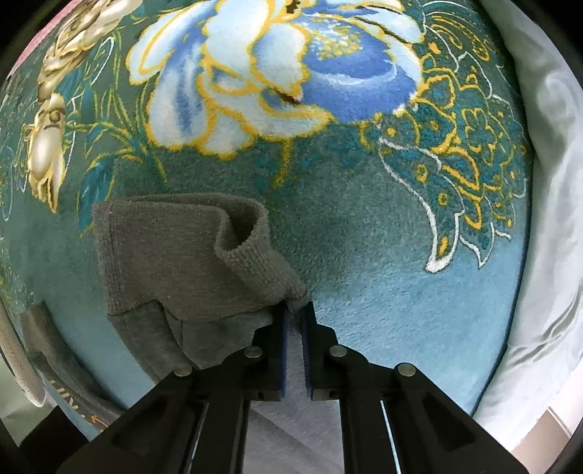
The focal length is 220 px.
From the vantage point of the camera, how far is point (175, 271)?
0.325 ft

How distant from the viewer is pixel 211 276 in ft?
0.327

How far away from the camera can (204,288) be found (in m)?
0.101

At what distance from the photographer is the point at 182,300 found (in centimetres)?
10.1

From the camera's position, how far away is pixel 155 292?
0.101 meters

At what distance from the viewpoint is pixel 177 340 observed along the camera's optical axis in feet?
0.347

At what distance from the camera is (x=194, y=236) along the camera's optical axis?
9.8 cm

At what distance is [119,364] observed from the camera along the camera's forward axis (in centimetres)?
13.5

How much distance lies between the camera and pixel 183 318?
10.4cm

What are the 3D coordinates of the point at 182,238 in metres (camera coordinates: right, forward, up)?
(-0.052, 0.098, 0.004)
